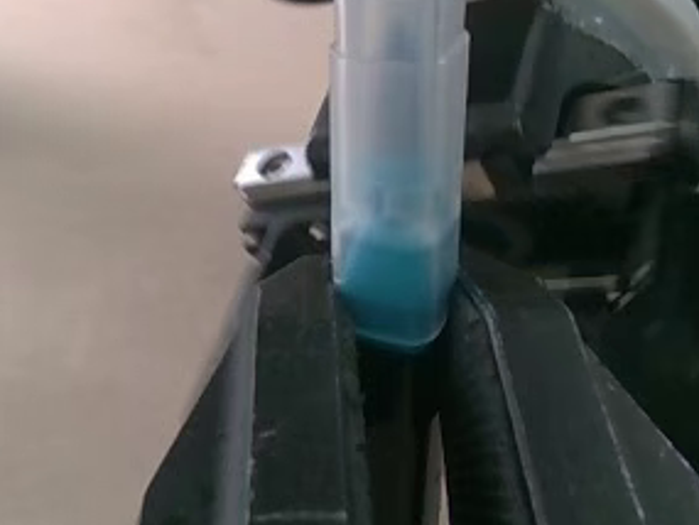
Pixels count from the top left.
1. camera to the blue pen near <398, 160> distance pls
Estimated at 0.085 m.
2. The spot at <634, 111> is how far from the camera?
I'd say 0.146 m.
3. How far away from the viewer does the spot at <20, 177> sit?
About 0.367 m from the camera.
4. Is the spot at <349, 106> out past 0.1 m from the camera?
no
